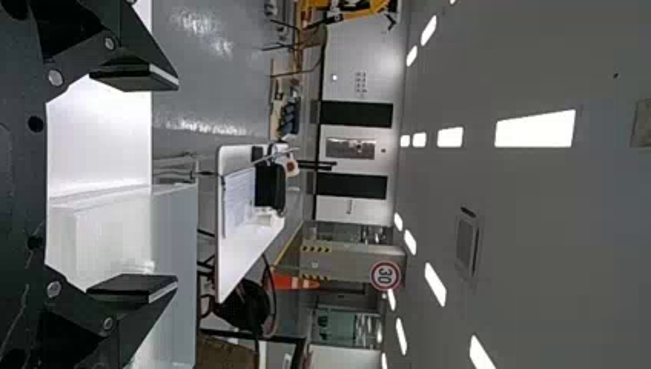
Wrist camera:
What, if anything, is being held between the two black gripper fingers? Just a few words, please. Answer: Nothing, the fingers are open
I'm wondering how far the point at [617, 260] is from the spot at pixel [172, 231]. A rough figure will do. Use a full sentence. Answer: The point at [617, 260] lies at a distance from the spot at pixel [172, 231] of about 2.4 meters.
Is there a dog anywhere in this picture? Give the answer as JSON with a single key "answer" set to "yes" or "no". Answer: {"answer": "no"}
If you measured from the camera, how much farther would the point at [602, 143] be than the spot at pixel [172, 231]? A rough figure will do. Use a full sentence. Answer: Behind the spot at pixel [172, 231], at a greater camera distance, sits the point at [602, 143], by 1.4 meters.
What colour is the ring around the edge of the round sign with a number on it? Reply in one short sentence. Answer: The ring around the sign is red.
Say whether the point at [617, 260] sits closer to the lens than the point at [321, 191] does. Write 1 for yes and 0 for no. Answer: 1
